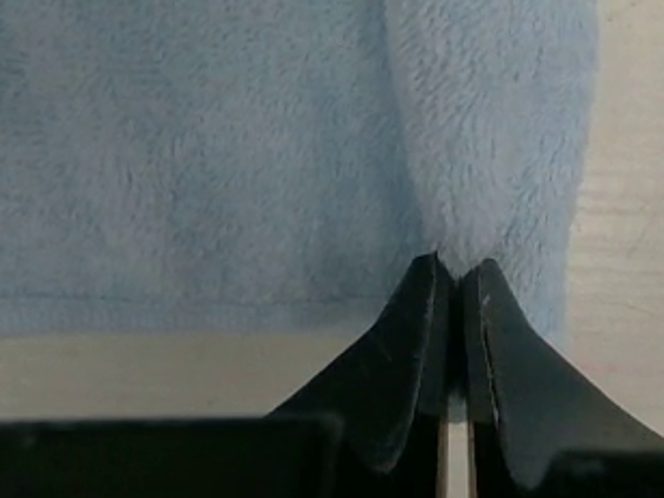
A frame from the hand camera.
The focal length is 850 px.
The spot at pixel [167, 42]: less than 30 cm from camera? Yep.
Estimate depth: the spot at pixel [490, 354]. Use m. 0.097
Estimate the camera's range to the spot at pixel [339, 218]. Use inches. 6.3
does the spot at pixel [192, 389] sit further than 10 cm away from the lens Yep.
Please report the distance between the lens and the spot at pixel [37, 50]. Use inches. 5.9
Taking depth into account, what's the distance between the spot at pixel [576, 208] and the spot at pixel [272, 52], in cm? 6.6
